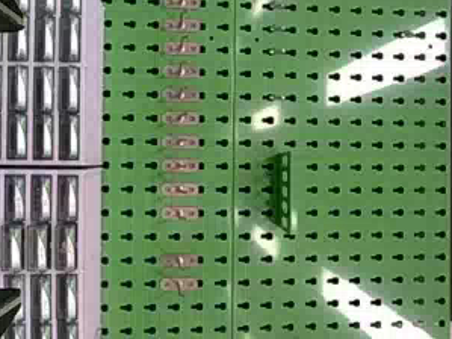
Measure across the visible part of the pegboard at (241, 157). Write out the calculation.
Real size ≈ 76.4 cm
Edge pixels: (105, 157), (449, 157)
Size in pixels = 449 - 105 = 344 px
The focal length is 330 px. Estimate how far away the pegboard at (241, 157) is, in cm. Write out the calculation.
Depth = focal length * real size / size in pixels = 330 * 76.4 / 344 = 73.3 cm
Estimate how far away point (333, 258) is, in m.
0.72
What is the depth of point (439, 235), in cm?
73.1
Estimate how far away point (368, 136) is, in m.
0.72
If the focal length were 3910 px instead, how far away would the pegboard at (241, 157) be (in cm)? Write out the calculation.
Depth = focal length * real size / size in pixels = 3910 * 76.4 / 344 = 868.4 cm
